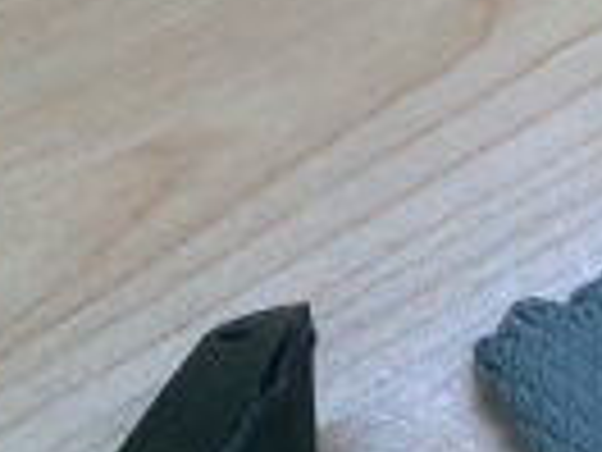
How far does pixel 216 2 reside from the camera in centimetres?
14.9

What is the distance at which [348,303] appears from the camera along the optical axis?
120mm

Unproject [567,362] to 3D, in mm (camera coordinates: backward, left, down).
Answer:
(-108, -30, 15)

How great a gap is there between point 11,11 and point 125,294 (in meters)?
0.05

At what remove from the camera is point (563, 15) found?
0.14 metres

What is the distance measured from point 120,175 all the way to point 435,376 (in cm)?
5.0

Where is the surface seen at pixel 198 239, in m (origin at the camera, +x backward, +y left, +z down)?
(-0.128, 0.012, 0.002)

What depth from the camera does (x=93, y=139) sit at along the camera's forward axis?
138 millimetres

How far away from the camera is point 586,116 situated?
5.16 inches

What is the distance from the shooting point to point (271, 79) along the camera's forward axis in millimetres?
141

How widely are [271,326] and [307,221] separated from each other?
1.42 inches

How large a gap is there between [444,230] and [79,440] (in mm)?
50

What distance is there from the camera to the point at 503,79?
0.446 ft

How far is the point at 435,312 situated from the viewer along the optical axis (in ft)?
0.39

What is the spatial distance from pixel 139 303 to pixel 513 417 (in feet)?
0.15

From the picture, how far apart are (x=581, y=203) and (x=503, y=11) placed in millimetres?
34

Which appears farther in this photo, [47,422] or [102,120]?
[102,120]

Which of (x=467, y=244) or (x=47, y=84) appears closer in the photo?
(x=467, y=244)

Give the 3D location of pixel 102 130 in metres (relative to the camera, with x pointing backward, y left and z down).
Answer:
(-0.139, 0.025, -0.012)

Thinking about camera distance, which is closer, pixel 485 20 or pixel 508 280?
pixel 508 280

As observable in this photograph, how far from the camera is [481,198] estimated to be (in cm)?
12.6
